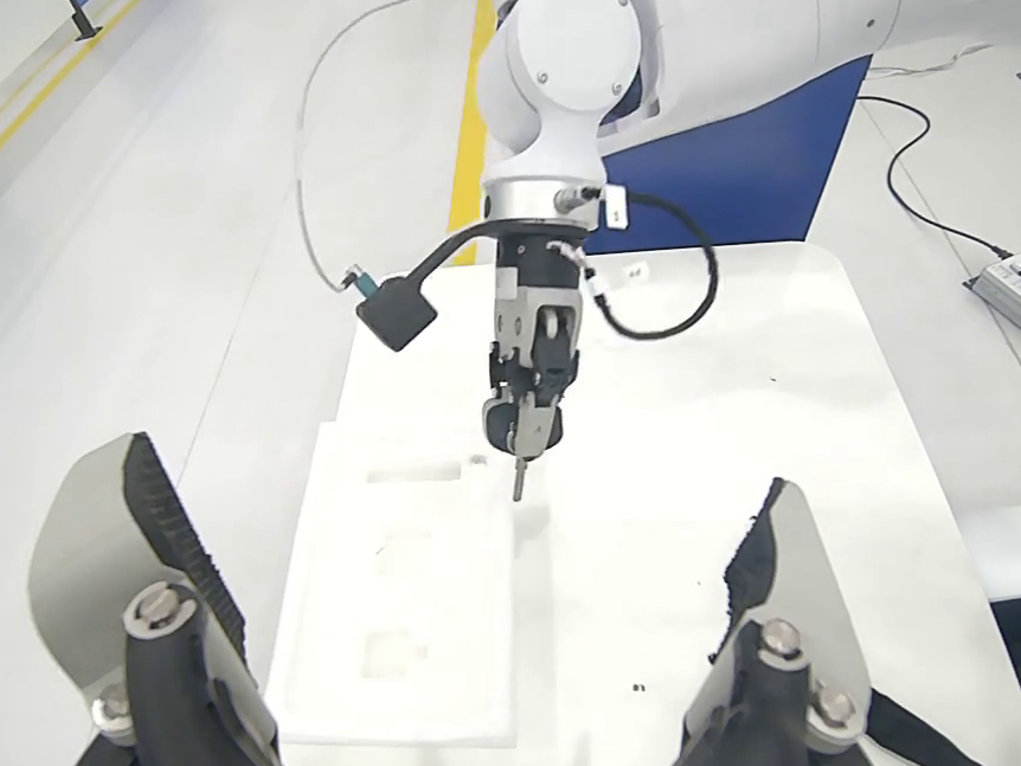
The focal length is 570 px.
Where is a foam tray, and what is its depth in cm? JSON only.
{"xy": [416, 580], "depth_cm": 49.7}
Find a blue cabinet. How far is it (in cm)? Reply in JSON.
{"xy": [733, 163], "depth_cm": 68.1}
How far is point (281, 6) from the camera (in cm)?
303.2
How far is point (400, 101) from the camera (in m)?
2.25
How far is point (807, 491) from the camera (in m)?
0.52
